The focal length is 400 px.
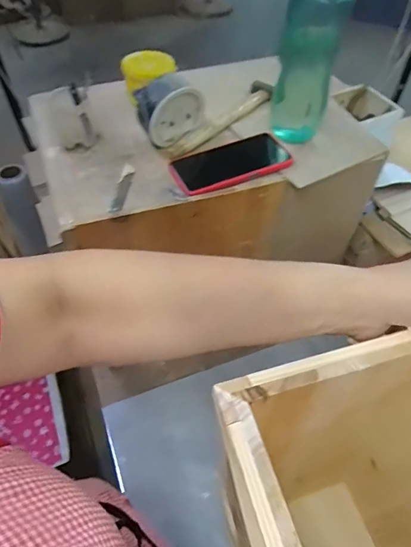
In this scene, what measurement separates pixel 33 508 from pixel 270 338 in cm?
17.8

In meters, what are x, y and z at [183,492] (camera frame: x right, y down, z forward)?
(-0.034, 0.342, 0.629)

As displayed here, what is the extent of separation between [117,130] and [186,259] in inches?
15.33

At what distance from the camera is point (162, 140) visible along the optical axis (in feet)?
1.88

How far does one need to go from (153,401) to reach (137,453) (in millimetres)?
89

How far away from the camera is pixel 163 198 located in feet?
1.71

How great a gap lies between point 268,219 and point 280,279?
33.2cm

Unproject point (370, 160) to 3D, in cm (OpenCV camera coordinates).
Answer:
(24.2, -16.5, 58.9)

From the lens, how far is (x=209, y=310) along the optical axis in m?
0.27

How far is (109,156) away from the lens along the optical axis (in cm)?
57.8

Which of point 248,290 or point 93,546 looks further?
point 248,290

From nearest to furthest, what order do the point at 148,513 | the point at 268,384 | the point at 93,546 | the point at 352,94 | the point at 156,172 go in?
the point at 93,546, the point at 268,384, the point at 156,172, the point at 148,513, the point at 352,94

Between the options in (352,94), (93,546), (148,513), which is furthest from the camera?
(352,94)

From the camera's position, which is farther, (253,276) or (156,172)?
(156,172)

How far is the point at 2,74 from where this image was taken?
7.618ft

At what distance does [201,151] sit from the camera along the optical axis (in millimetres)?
586

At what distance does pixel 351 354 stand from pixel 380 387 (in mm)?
59

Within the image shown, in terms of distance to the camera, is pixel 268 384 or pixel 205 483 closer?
pixel 268 384

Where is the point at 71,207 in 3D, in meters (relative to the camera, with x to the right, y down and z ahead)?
(-0.175, -0.086, 0.527)

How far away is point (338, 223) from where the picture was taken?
671 mm

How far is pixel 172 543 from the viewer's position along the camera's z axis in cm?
58.2

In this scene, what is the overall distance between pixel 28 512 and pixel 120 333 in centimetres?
10.6

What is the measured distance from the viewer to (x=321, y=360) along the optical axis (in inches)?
11.07
